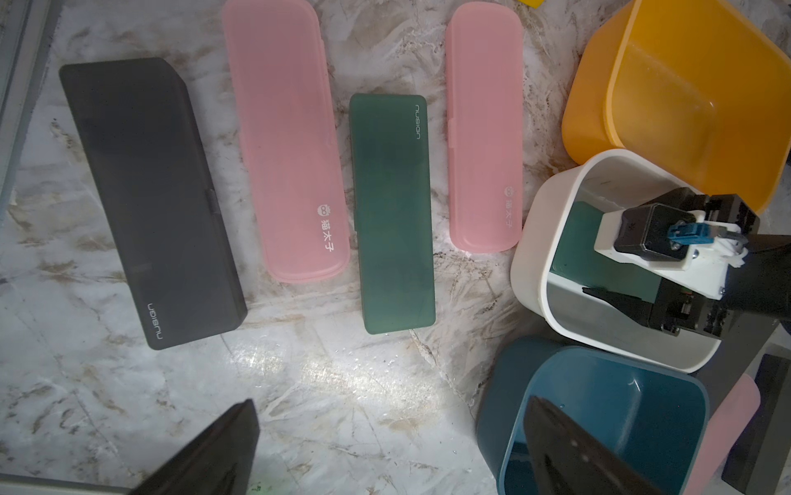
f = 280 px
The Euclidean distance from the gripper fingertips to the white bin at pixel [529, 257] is 8.7 in.
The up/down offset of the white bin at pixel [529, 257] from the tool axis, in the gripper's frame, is 1.3 in down.
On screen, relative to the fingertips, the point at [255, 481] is lower.
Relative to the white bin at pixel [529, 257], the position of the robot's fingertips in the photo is lower.
